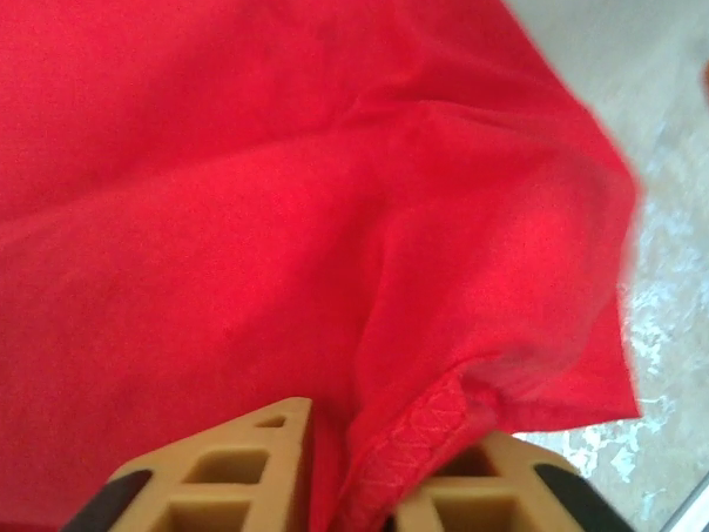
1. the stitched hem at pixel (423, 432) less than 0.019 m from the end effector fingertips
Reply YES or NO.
NO
